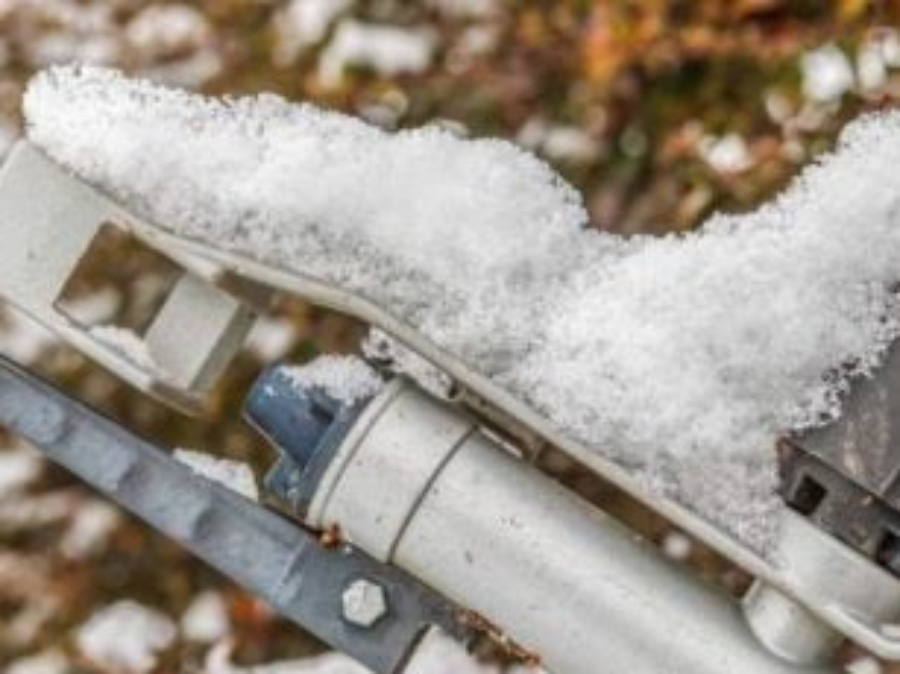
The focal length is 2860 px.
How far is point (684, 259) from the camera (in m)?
0.62
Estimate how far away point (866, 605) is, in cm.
60.0
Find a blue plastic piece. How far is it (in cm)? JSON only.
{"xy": [297, 432], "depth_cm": 63.2}
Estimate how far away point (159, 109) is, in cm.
62.9
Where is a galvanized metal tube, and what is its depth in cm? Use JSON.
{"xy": [628, 634], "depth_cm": 61.0}
